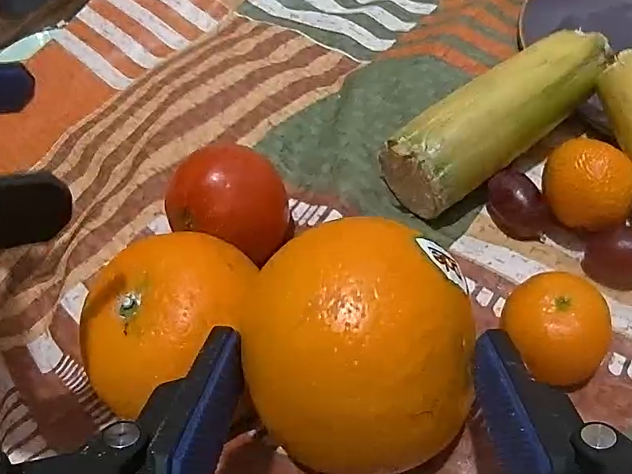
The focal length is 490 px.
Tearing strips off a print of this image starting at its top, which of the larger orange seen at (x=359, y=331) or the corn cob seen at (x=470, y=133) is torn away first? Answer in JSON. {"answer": "the corn cob"}
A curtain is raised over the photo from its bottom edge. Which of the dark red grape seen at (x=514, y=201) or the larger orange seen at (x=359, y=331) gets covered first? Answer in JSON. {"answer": "the larger orange"}
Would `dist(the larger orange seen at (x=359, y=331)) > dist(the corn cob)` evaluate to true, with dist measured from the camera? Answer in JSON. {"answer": "no"}
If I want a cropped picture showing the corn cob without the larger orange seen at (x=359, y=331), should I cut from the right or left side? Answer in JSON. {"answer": "left"}
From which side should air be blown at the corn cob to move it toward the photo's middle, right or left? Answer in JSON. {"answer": "right"}
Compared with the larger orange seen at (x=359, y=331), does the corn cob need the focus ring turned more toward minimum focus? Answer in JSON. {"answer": "no"}
